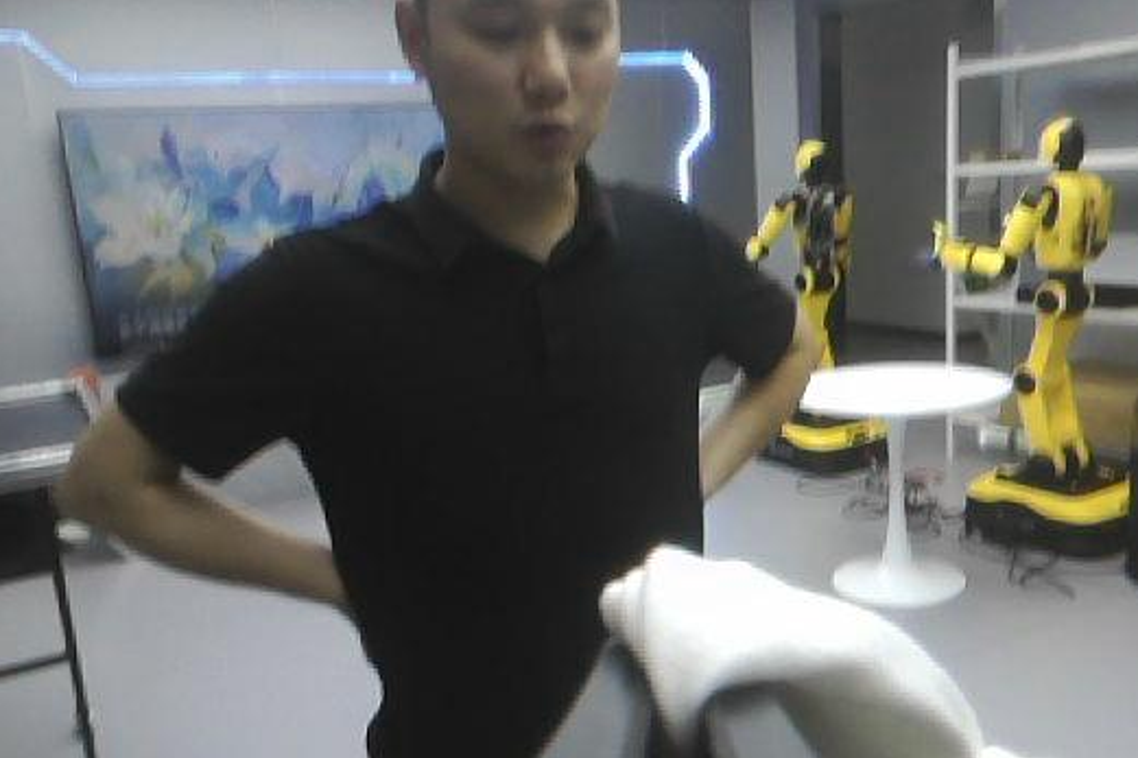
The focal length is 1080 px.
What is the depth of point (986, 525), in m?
4.421
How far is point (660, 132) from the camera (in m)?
6.914
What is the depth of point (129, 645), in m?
3.656
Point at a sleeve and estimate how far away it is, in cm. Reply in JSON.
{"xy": [232, 389], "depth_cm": 91.4}
